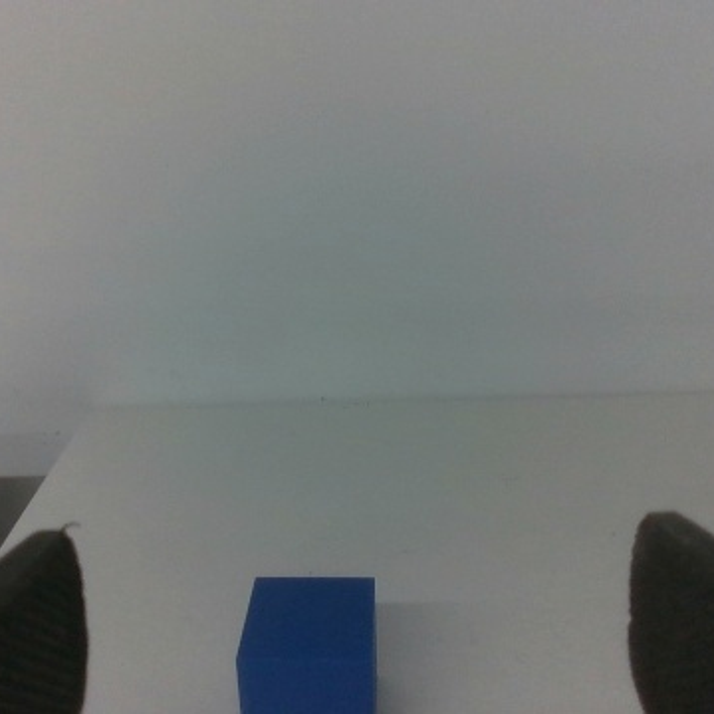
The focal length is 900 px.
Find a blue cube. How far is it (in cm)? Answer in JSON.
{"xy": [310, 639], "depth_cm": 34.6}
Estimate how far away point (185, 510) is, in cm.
53.0
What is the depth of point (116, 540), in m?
0.506
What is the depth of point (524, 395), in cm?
65.6
